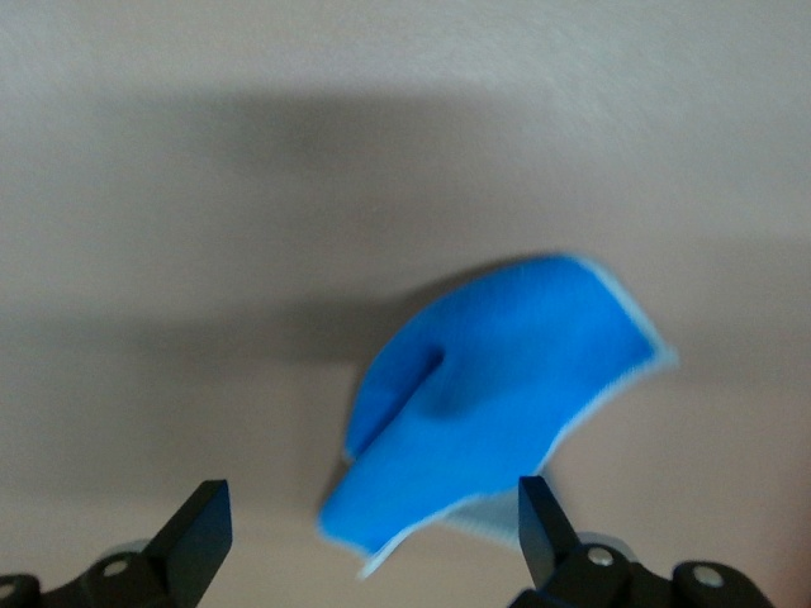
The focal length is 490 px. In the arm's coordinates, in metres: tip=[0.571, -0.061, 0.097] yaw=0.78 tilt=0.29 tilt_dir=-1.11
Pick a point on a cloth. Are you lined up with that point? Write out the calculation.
Cloth: pixel (494, 394)
Going straight down, the gripper lands at: (397, 376)
Offset right in the picture ≈ 0.046 m
Offset up in the picture ≈ -0.009 m
Picture right, in the arm's axes = (cos(yaw), sin(yaw)) = (cos(0.78), sin(0.78)) = (0.711, 0.703)
Picture up, in the arm's axes = (-sin(yaw), cos(yaw)) = (-0.703, 0.711)
Move = offset right · picture right + offset up · picture up = 0.046 · (0.711, 0.703) + (-0.009) · (-0.703, 0.711) = (0.039, 0.026) m
Target = tip + move = (0.571, -0.061) + (0.039, 0.026) = (0.610, -0.035) m
Length of the move = √(0.039² + 0.026²) = 0.047 m
Lined up (within 0.02 m)? 0.047 ≥ 0.02, so no
